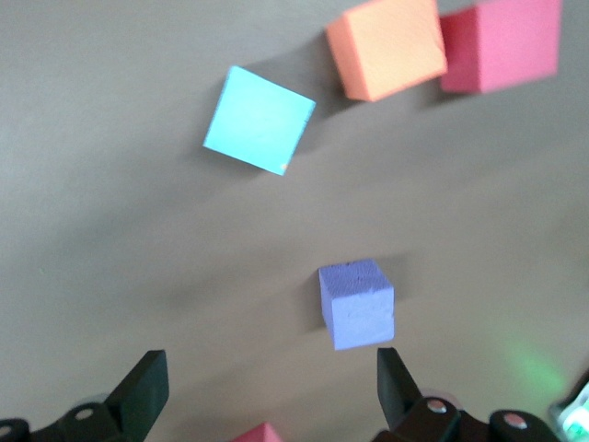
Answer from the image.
Treating the picture as a map oriented with north at the top, which is further south: the lone purple block at pixel column 357, row 304 or the light blue block at pixel column 259, row 120?
Answer:
The lone purple block.
Which piece, left or right, would the light blue block at pixel column 259, row 120 land in if the picture were sliced top to bottom at a point between the lone purple block at pixel column 357, row 304 and the light blue block at pixel column 259, row 120?
Answer:
Left.
To slide the orange block at pixel column 386, row 49 toward the centre of the photo, which side of it should you push on, right or left?
Answer:
Right.
In standard image coordinates, where y grows downward, which of the light blue block at pixel column 259, row 120 or the orange block at pixel column 386, row 49 has the larger y value?
Answer:
The light blue block.
From the viewpoint of someone looking back toward the camera, is the red block at pixel column 502, row 45 right of the orange block at pixel column 386, row 49?
Answer:
No.
Moving from the lone purple block at pixel column 357, row 304 to the light blue block at pixel column 259, row 120, does the horizontal pixel coordinate increase?
Answer:
No.
